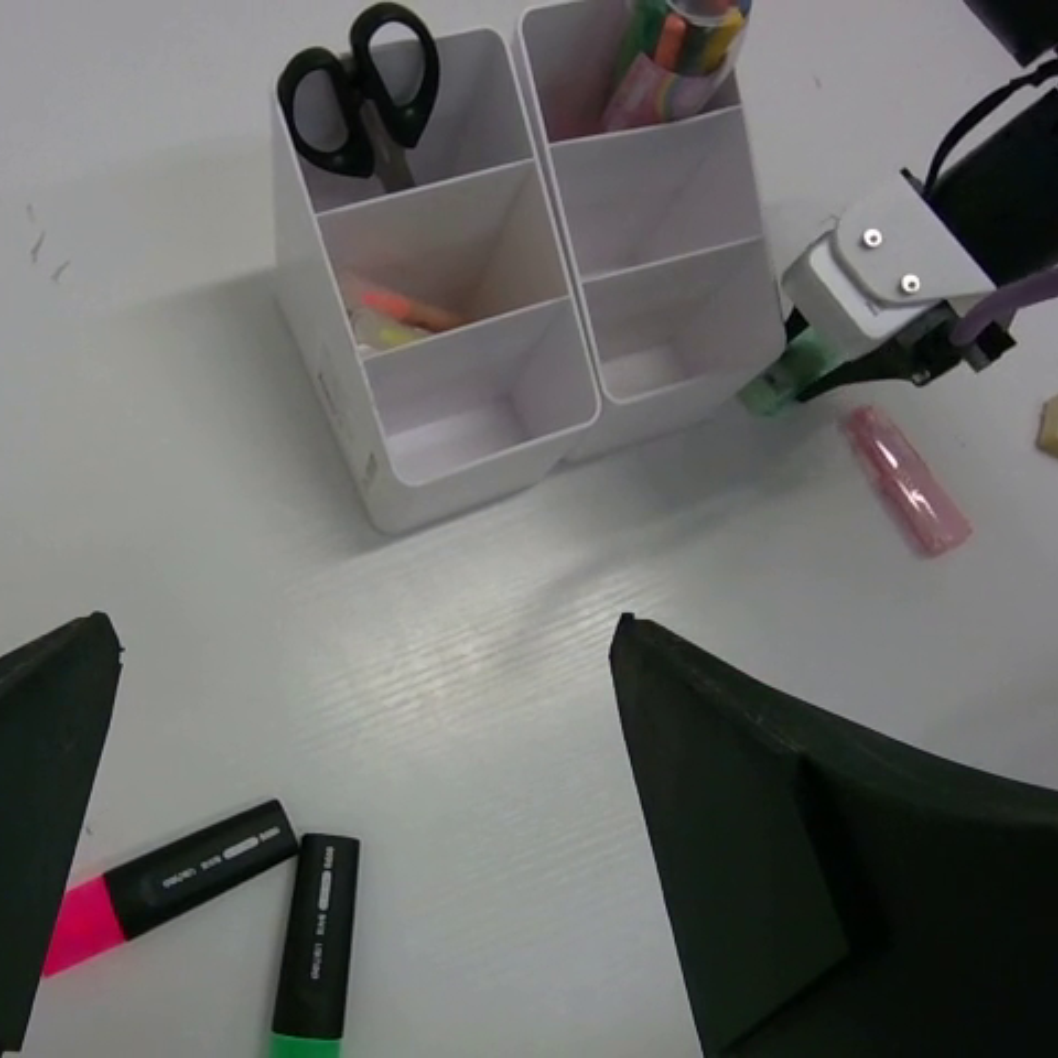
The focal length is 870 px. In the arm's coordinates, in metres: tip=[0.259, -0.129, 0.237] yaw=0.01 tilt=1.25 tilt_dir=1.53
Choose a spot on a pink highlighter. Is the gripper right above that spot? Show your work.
Pink highlighter: pixel (173, 882)
Spot straight below the gripper: (305, 773)
Offset right in the image ≈ -0.050 m
Offset up in the image ≈ -0.042 m
Image right, in the arm's axes = (cos(yaw), sin(yaw)) = (cos(0.01), sin(0.01)) = (1.000, 0.010)
Image up, in the arm's axes = (-sin(yaw), cos(yaw)) = (-0.010, 1.000)
Move = offset right × image right + offset up × image up = -0.050 × (1.000, 0.010) + (-0.042) × (-0.010, 1.000) = (-0.050, -0.043) m
Goal = tip + move = (0.259, -0.129) + (-0.050, -0.043) = (0.209, -0.172) m
Distance to move = √((-0.050)² + (-0.043)²) = 0.066 m
Lined up (within 0.02 m)? 0.066 ≥ 0.02, so no
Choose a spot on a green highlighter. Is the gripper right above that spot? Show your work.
Green highlighter: pixel (314, 937)
Spot straight below the gripper: (305, 773)
Offset right in the image ≈ 0.004 m
Offset up in the image ≈ -0.063 m
Image right, in the arm's axes = (cos(yaw), sin(yaw)) = (cos(0.01), sin(0.01)) = (1.000, 0.010)
Image up, in the arm's axes = (-sin(yaw), cos(yaw)) = (-0.010, 1.000)
Move = offset right × image right + offset up × image up = 0.004 × (1.000, 0.010) + (-0.063) × (-0.010, 1.000) = (0.005, -0.063) m
Goal = tip + move = (0.259, -0.129) + (0.005, -0.063) = (0.264, -0.192) m
Distance to move = √(0.005² + (-0.063)²) = 0.063 m
Lined up (within 0.02 m)? 0.063 ≥ 0.02, so no
